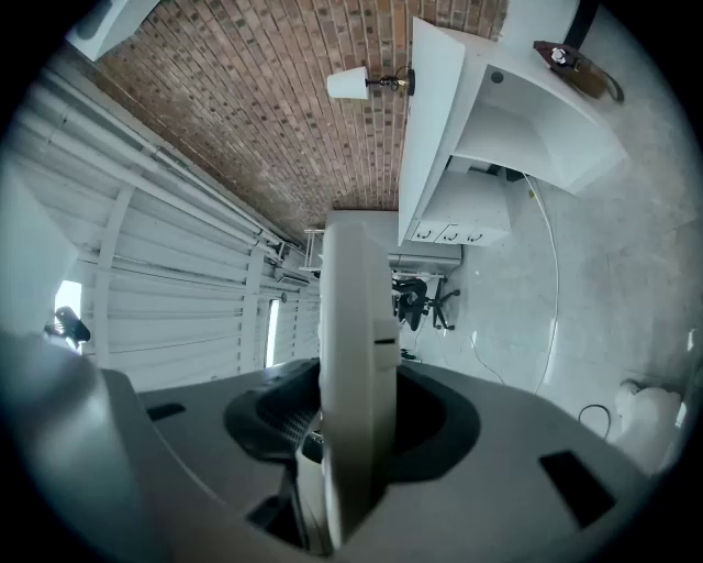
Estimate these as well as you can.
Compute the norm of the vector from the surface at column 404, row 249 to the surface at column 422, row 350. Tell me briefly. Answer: The distance is about 1.85 m.
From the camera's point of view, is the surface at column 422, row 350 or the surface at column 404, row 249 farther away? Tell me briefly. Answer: My answer is the surface at column 422, row 350.
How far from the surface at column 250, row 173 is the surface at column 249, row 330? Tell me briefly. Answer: About 2.14 m, straight-line.
